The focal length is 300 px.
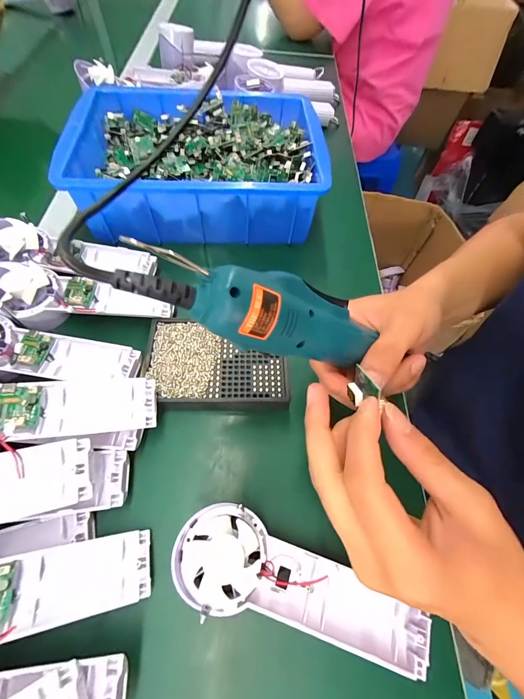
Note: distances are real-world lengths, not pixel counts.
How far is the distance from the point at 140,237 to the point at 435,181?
1629 mm

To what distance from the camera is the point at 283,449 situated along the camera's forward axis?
0.918ft

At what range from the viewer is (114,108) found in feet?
1.305

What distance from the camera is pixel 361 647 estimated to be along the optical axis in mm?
192

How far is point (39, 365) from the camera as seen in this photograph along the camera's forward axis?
0.268 metres

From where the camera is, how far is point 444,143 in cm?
141.8

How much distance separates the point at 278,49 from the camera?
2.175ft

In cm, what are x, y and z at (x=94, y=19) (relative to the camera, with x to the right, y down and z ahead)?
(-63.4, -124.8, 112.8)

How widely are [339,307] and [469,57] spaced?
1413mm

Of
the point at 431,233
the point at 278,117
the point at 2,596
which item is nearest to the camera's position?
the point at 2,596

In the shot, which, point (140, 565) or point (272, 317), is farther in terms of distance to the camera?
point (140, 565)

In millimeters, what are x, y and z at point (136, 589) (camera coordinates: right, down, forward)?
(-88, 168, 209)

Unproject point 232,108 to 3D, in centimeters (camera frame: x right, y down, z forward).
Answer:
(-3.8, -31.2, 38.6)

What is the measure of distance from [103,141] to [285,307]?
41.6cm

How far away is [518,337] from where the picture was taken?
0.257 metres

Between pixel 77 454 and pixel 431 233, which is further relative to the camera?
pixel 431 233

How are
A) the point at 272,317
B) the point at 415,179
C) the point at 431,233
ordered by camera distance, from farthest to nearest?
the point at 415,179, the point at 431,233, the point at 272,317

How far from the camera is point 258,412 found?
292 millimetres

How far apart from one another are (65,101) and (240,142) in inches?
32.99

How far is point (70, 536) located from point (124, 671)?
3.76 inches

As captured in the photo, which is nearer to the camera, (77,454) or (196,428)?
(77,454)

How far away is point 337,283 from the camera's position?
0.843 m

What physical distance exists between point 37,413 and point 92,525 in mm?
94
